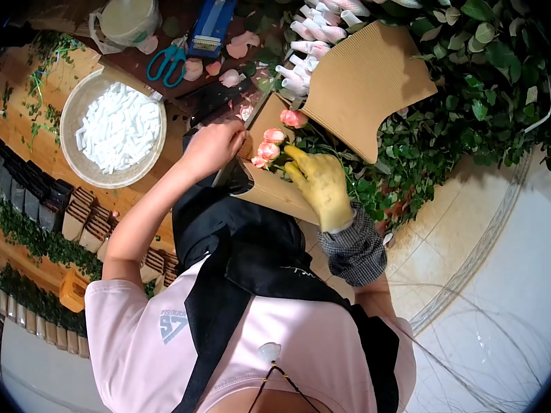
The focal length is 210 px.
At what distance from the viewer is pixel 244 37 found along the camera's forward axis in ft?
1.065

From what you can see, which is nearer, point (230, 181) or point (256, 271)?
point (256, 271)

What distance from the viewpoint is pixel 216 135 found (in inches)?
12.24

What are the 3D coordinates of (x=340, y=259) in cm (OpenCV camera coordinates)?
(12.4, 10.1, 38.1)

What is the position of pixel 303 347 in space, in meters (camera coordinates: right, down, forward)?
(0.029, 0.147, 0.184)

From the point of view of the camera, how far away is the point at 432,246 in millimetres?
869

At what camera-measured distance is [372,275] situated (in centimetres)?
36.0

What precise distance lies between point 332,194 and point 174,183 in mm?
252

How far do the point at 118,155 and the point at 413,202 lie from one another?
147.4cm

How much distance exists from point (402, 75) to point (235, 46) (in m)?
0.333

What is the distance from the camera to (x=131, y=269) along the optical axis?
0.947 feet

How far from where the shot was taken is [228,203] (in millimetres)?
417

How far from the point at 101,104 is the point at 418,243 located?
1753 mm

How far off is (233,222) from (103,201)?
52.70 inches

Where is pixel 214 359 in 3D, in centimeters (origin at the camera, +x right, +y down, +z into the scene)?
(-5.1, 12.8, 13.7)

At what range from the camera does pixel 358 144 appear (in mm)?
366

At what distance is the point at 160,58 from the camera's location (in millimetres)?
292

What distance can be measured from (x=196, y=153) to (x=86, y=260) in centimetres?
158.3

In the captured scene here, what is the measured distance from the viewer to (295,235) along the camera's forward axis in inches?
18.08
